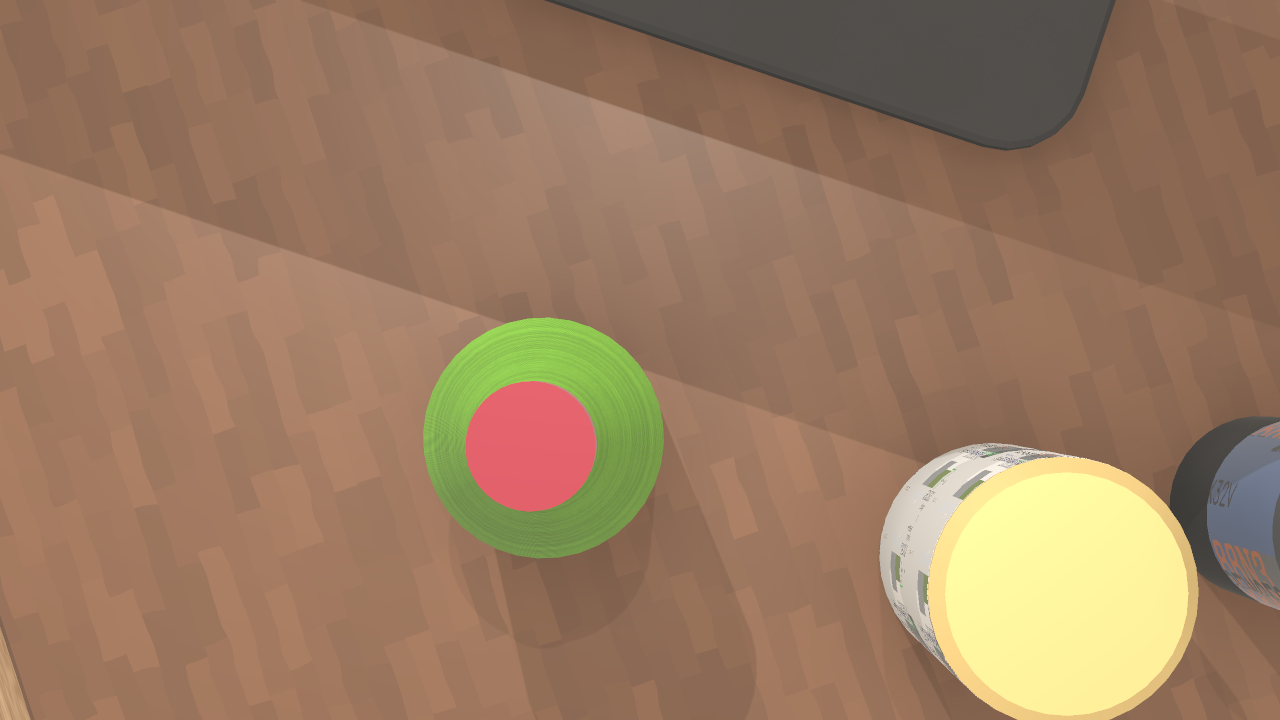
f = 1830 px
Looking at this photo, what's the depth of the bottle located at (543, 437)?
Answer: Around 0.420 m.
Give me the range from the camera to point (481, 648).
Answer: Around 0.605 m.
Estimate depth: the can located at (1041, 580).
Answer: Around 0.495 m.
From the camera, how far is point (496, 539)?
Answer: Around 0.471 m.
